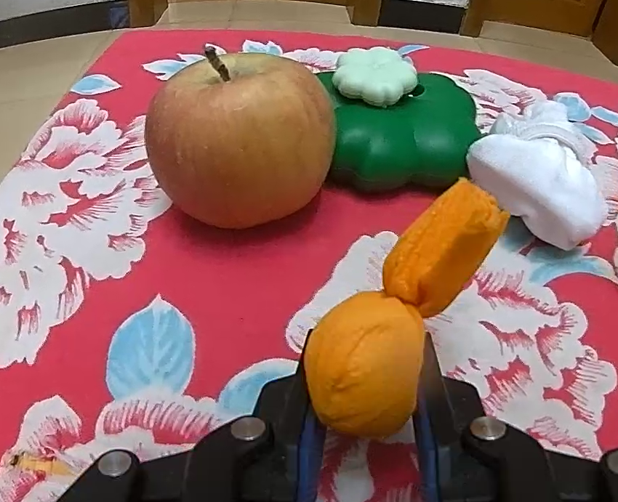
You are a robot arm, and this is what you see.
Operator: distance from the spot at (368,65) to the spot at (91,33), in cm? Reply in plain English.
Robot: The real-world distance between the spot at (368,65) and the spot at (91,33) is approximately 178.3 cm.
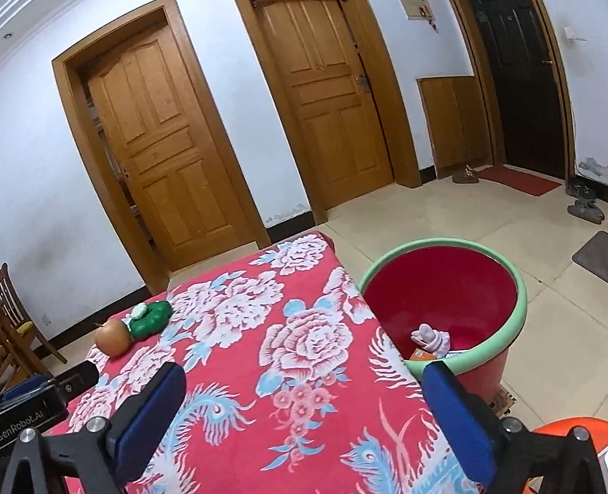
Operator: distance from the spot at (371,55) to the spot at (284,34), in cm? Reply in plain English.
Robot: The real-world distance between the spot at (371,55) and the spot at (284,34) is approximately 69.1 cm.
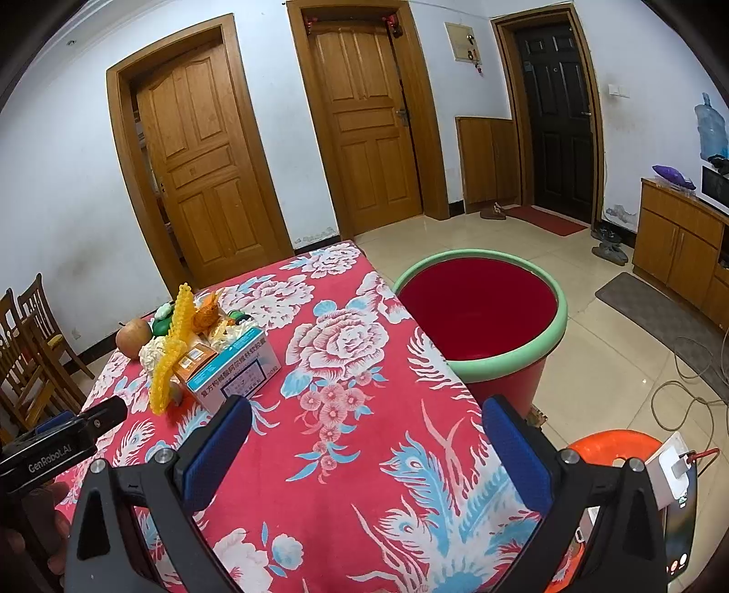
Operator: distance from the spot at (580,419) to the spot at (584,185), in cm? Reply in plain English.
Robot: The real-world distance between the spot at (580,419) and the spot at (584,185) is approximately 217.1 cm.
